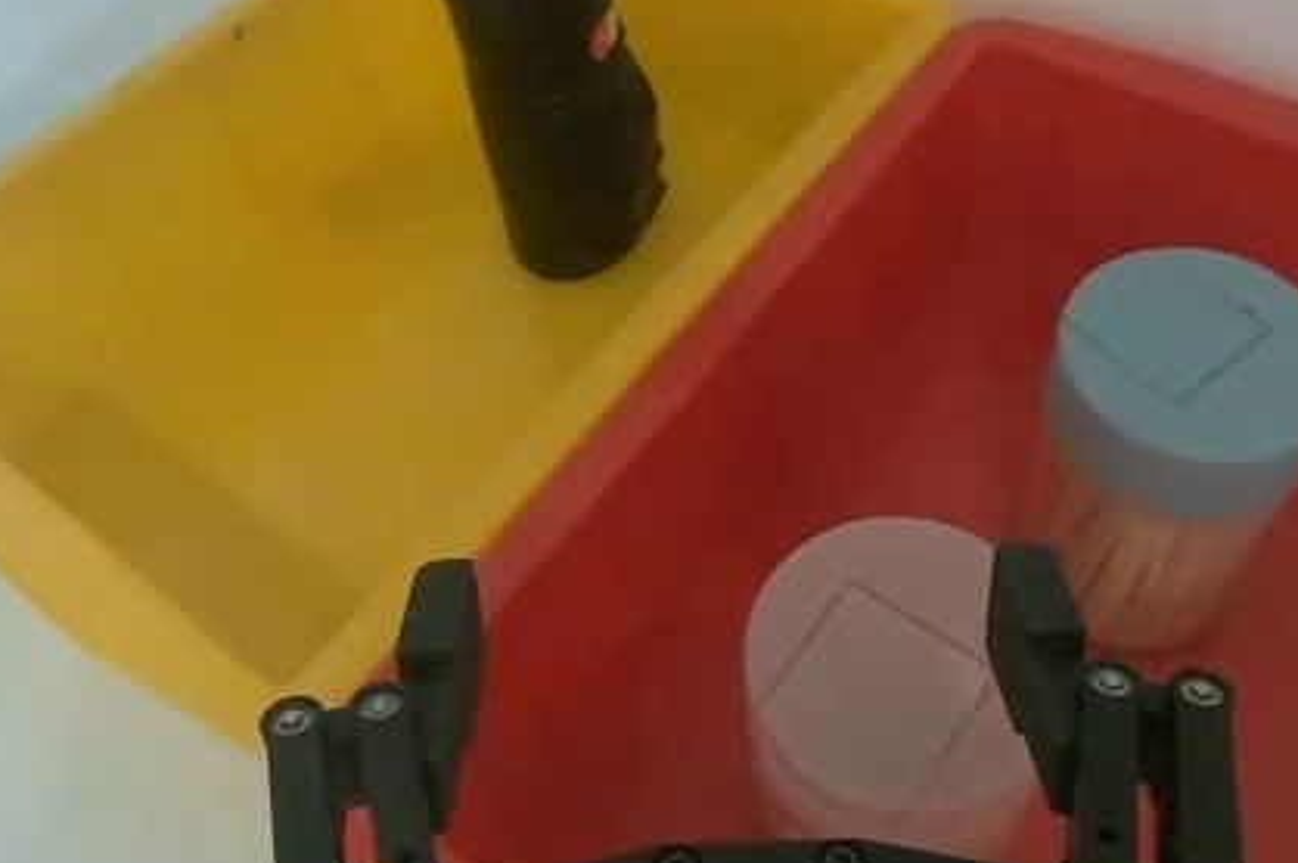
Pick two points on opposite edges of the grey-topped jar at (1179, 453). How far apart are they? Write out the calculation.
Real span: about 4.8 cm
Edges: (1051, 375), (1274, 511)
Span in pixels = sqrt((1274 - 1051)^2 + (511 - 375)^2) = 261 px
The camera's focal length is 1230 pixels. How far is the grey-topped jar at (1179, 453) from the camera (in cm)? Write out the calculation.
Depth = focal length * real span / span in pixels = 1230 * 4.8 / 261 = 22.6 cm
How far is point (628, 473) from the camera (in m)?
0.24
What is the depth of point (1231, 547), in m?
0.24
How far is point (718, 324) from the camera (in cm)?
26.1
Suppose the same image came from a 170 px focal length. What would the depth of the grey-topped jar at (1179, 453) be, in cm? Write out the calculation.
Depth = focal length * real span / span in pixels = 170 * 4.8 / 261 = 3.1 cm
